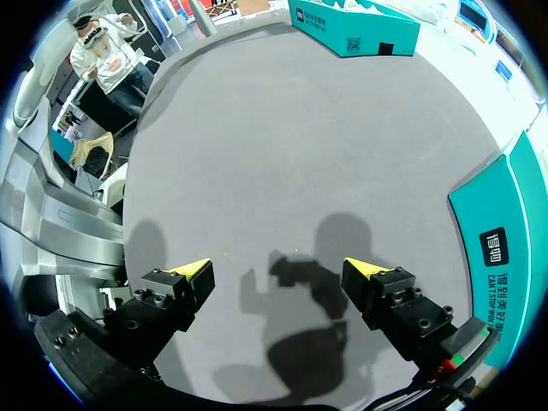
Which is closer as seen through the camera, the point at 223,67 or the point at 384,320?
the point at 384,320

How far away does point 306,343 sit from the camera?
0.583ft

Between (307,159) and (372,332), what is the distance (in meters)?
0.268

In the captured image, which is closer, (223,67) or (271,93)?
(271,93)

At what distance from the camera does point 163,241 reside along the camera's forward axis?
0.861 ft

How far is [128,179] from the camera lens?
33.7cm

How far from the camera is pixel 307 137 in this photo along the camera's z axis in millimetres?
276

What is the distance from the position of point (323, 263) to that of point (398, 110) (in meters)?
0.312

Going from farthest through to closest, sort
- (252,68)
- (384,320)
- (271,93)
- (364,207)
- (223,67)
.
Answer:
(223,67) > (252,68) > (271,93) > (364,207) > (384,320)

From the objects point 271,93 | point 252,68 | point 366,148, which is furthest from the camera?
point 252,68

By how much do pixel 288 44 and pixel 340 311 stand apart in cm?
64.7

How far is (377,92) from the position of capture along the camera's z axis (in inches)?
11.33

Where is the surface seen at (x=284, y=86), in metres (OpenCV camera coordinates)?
(0.014, -0.231, 0.330)

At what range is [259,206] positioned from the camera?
0.830 ft

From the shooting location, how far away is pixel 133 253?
0.268 m

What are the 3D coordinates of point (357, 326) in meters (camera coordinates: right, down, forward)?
(0.103, 0.169, 0.174)

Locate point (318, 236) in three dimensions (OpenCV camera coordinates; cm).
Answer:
(5.2, 5.1, 22.5)

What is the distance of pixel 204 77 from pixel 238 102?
212 millimetres

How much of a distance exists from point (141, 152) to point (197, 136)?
0.186 metres

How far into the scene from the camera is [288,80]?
1.097ft

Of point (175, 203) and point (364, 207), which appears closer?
point (364, 207)

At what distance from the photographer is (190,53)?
0.541 meters

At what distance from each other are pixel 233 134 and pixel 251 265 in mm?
224
